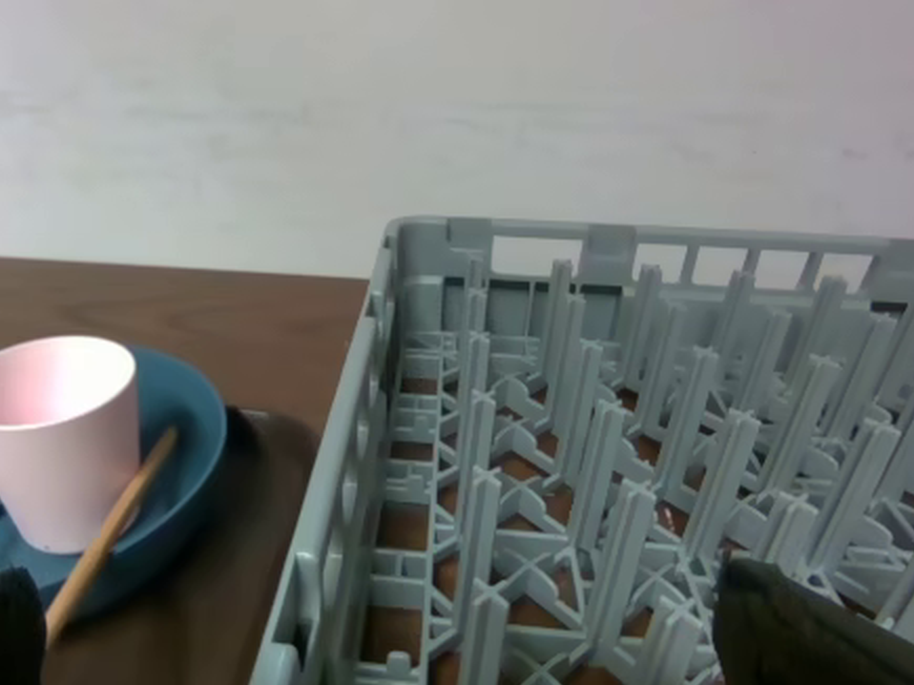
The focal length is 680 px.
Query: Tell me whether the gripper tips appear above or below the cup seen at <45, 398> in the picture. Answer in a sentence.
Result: In the picture, the gripper tips are below the cup seen at <45, 398>.
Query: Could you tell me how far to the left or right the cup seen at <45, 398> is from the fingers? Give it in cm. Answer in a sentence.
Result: Taken left-right from the claw, the cup seen at <45, 398> is located 15.3 cm left.
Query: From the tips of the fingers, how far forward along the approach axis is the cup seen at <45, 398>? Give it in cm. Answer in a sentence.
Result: The axial distance from the jaws to the cup seen at <45, 398> is 21.6 cm.
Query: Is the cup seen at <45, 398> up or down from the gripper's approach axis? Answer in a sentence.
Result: To aim directly at the cup seen at <45, 398>, the end effector must shift, in its own frame, down.
